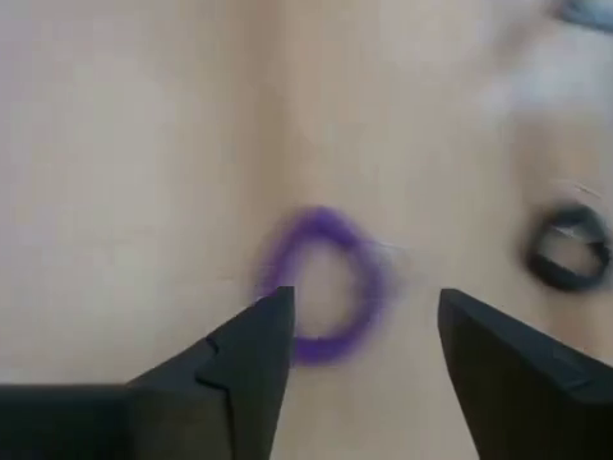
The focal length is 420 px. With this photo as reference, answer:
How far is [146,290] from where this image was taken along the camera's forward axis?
0.133 meters

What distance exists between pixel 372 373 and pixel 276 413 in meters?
0.065

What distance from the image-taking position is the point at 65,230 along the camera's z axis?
0.431ft

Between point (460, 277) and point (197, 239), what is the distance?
0.344 ft

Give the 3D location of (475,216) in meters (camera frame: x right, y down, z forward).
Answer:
(0.075, -0.006, 0.177)

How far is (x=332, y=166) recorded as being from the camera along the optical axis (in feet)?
0.534

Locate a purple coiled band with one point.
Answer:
[318, 286]

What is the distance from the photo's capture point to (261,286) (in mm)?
144

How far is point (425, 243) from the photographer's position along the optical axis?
0.166 metres

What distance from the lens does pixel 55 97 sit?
0.460 feet

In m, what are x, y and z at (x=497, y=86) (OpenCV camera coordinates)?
(0.096, -0.072, 0.201)

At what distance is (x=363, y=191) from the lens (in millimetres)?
164

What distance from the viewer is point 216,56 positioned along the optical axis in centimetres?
16.0

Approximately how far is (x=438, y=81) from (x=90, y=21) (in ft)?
0.471

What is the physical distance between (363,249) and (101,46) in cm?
11.8

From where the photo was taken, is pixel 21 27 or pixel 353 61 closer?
pixel 21 27
